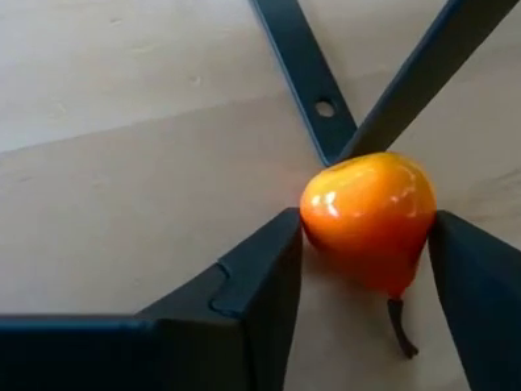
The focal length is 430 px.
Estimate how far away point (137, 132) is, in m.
0.113
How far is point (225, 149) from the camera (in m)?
0.117
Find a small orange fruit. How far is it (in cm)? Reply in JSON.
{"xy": [369, 215], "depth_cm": 9.3}
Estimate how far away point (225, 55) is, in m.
0.130
